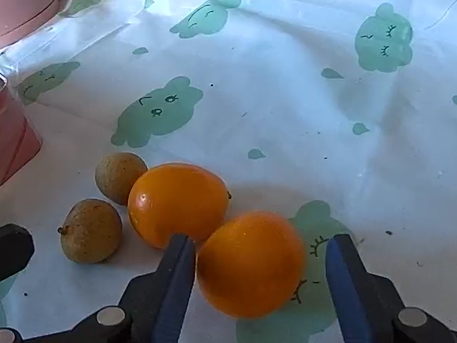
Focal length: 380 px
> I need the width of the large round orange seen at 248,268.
3.7 centimetres
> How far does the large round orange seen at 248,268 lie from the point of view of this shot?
About 11.3 centimetres from the camera.
